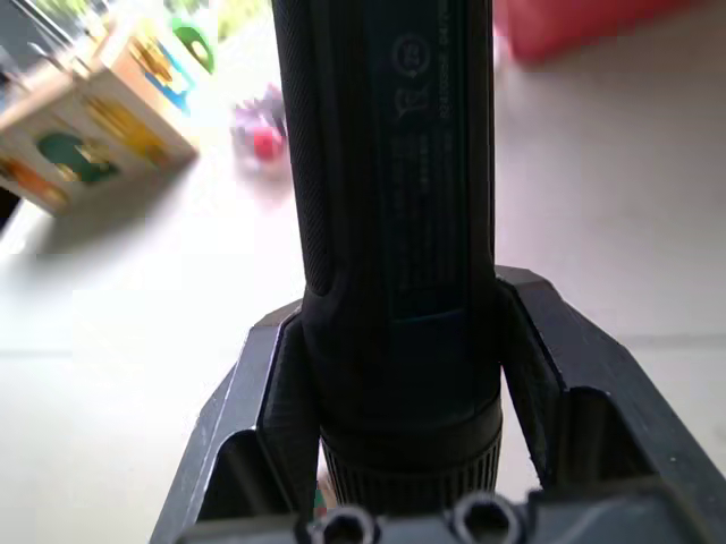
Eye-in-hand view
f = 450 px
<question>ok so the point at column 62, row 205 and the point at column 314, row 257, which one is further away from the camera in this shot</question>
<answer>the point at column 62, row 205</answer>
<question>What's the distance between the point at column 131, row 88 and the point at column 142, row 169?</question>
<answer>9.3 cm</answer>
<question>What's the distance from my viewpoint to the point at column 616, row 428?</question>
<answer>5.6 cm</answer>
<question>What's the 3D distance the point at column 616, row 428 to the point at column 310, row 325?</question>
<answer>4.6 cm</answer>
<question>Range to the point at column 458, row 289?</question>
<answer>6.9 cm</answer>
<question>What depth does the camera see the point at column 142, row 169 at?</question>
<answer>45.7 cm</answer>
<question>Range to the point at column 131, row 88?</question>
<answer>38.6 cm</answer>
